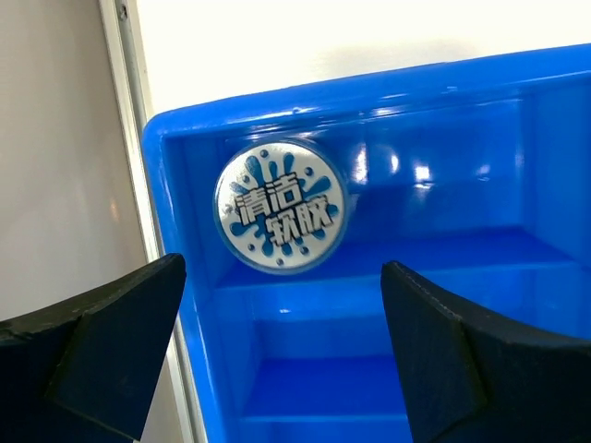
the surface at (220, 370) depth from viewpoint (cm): 19.3
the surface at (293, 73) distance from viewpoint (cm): 22.4
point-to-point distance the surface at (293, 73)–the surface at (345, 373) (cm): 19.7
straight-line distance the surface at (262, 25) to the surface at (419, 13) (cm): 9.2
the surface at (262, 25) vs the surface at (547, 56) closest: surface at (547, 56)
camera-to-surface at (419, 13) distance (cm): 20.7
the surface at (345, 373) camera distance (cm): 24.2
